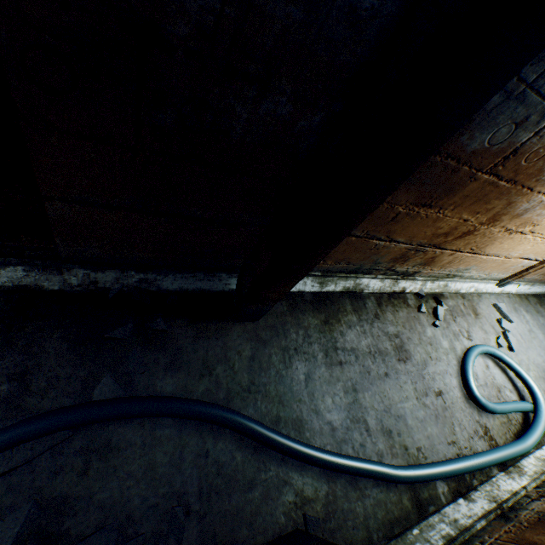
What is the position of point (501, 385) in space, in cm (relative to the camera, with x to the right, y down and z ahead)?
(223, 110, 265)

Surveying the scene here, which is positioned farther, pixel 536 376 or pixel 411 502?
pixel 536 376

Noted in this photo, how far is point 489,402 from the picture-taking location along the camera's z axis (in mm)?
2303

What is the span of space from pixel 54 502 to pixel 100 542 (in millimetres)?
236

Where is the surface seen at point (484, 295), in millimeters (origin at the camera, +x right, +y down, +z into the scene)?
(2654, 294, 3418)

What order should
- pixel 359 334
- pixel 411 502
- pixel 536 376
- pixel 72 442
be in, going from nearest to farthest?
pixel 72 442 < pixel 411 502 < pixel 359 334 < pixel 536 376

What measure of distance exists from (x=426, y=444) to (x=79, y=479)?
2088mm

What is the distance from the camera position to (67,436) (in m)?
1.14

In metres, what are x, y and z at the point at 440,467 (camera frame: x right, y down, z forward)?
(1.09, 1.27, 1.77)

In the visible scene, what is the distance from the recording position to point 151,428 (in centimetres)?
131

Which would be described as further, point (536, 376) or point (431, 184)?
point (536, 376)

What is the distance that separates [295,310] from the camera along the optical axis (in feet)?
6.69

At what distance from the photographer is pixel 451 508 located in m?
1.71

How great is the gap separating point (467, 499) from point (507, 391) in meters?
1.36

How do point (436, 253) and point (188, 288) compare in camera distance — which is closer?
point (188, 288)

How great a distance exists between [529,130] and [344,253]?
1.08 metres

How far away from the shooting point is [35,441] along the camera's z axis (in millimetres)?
1087

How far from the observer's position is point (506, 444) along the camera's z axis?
213 centimetres

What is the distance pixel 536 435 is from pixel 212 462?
8.80 feet

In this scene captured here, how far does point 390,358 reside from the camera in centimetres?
220

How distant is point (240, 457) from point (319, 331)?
0.96 m

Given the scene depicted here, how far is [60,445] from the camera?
3.77 ft

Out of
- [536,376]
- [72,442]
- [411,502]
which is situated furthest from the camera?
[536,376]
